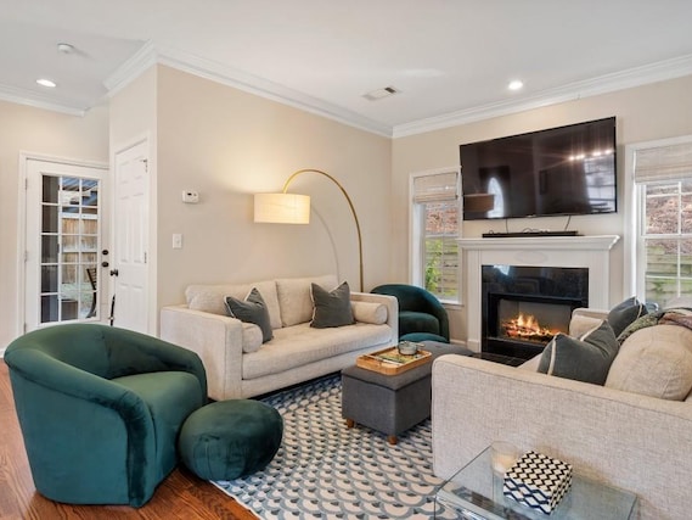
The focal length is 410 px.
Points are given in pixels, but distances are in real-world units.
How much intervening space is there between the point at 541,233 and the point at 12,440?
4.54 m

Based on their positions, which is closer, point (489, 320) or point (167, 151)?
point (167, 151)

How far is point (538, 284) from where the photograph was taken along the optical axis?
13.7ft

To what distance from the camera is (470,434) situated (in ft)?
5.51

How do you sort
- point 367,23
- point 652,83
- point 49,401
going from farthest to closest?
point 652,83, point 367,23, point 49,401

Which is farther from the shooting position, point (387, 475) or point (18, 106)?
point (18, 106)

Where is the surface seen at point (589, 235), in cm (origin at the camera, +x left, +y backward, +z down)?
(-234, -393, -23)

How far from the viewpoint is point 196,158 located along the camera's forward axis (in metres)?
3.55

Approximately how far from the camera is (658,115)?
3589 mm

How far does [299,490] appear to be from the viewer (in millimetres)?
2000

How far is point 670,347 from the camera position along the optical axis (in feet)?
4.67

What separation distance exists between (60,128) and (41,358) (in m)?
3.88

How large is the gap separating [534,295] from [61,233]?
528 centimetres

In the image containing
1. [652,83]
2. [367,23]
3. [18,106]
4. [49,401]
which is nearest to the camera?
[49,401]

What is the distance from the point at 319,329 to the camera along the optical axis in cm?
369

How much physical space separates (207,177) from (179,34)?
3.62 ft

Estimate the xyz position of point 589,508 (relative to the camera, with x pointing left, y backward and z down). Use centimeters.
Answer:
(-77, -129, 78)

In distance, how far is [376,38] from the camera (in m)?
3.10

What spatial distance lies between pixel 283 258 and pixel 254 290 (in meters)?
0.85

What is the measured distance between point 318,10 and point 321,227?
2328 millimetres

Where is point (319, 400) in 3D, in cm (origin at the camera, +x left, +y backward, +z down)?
(21, -315, 108)

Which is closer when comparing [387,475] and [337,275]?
[387,475]

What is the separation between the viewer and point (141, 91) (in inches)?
137
